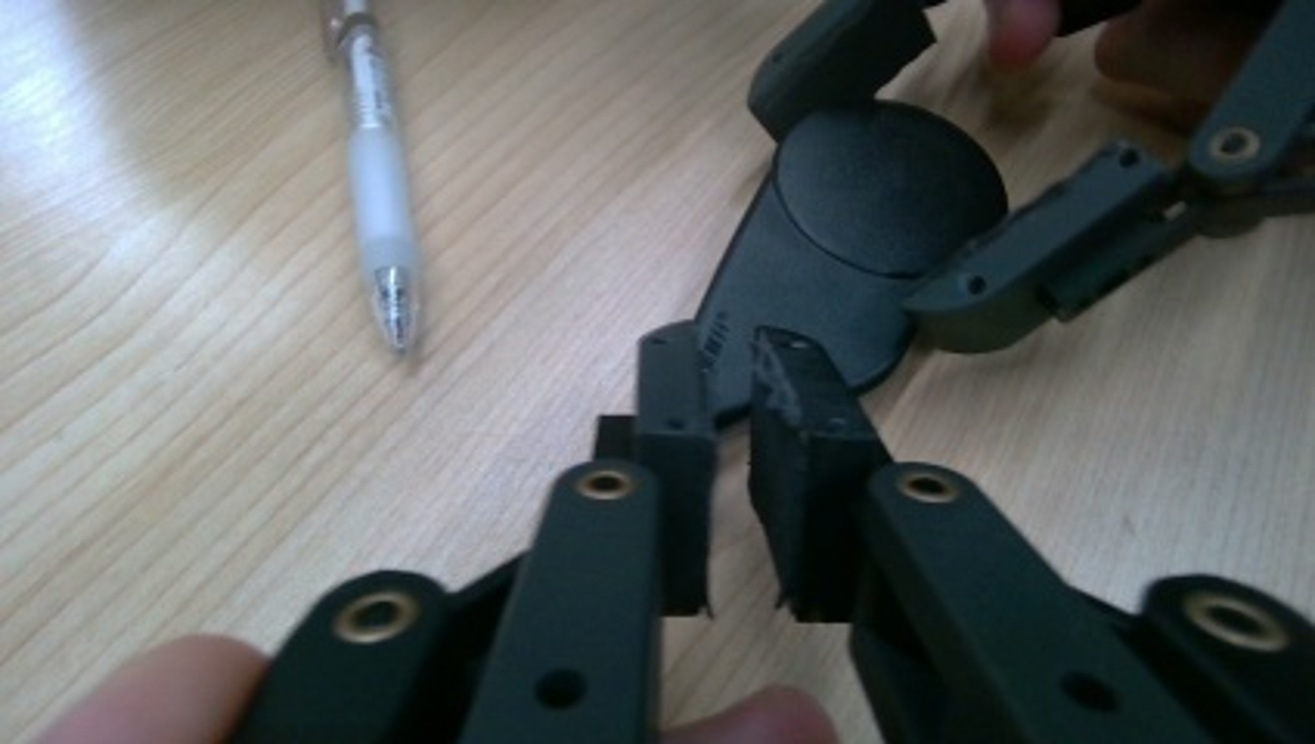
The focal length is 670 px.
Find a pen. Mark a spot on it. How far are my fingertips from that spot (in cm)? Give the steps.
Where the fingertips would meet: pixel (718, 410), depth ≈ 11.2 cm
Pen: pixel (376, 162), depth ≈ 13.9 cm
Ahead = object depth - fingertip depth = 13.9 - 11.2 = 2.7 cm
Right of the fingertips ≈ -6.8 cm
Down from the fingertips ≈ -5.0 cm
Distance = sqrt(ahead^2 + right^2 + down^2) = sqrt(2.7^2 + (-6.8)^2 + (-5.0)^2) = 8.9 cm
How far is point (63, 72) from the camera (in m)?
0.163
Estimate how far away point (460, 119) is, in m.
0.161
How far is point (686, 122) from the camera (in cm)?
16.4
